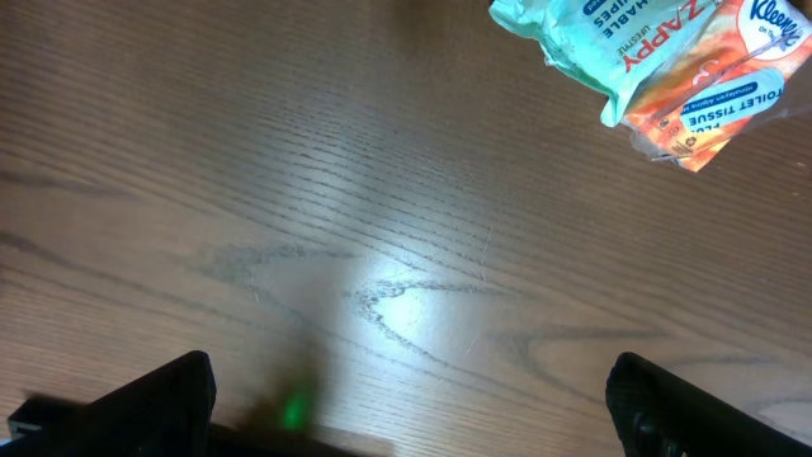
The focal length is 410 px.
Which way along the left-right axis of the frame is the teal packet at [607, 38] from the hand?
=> right
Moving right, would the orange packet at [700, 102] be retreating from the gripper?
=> Yes.
